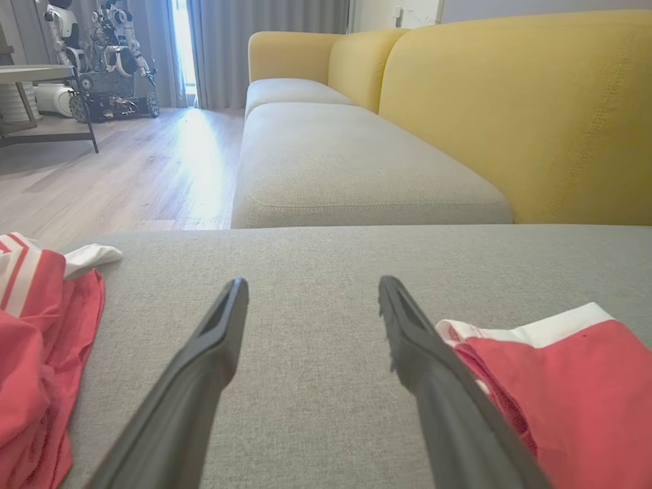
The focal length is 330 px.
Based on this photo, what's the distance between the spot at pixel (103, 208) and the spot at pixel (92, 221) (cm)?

12.1cm.

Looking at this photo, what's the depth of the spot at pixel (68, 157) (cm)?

181.9cm.

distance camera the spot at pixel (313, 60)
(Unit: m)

2.571m.

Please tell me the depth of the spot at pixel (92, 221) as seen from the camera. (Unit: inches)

46.5in.

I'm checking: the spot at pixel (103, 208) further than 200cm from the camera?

Nope.

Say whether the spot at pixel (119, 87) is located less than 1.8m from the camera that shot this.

Nope.

